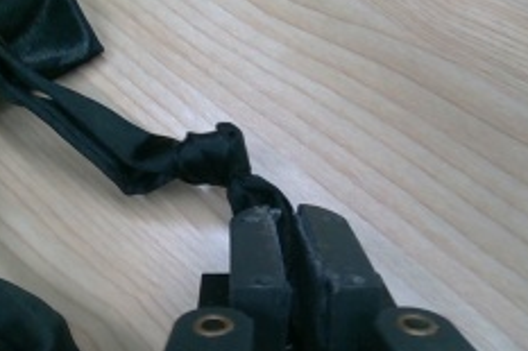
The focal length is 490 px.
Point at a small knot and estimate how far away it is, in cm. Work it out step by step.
Pixel: (211, 152)
Endpoints: (177, 163), (246, 149)
Size in the image = √((246 − 177)² + (163 − 149)²) = 70 px
Real size ≈ 1.4 cm
Distance from the camera = focal length × real size / size in the image = 490 × 1.4 / 70 = 9.8 cm
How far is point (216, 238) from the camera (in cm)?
11.5
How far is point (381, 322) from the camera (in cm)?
7.1
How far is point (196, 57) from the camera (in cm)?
14.3
